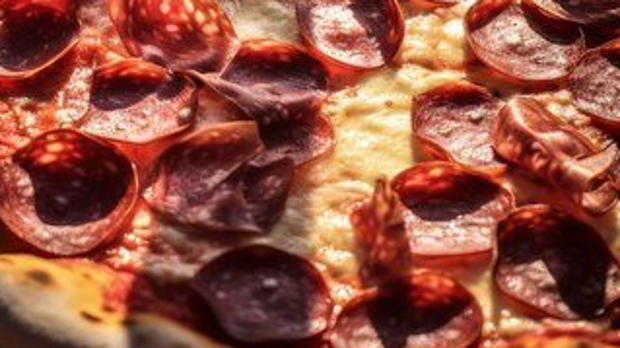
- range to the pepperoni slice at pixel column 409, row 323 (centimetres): 68.7
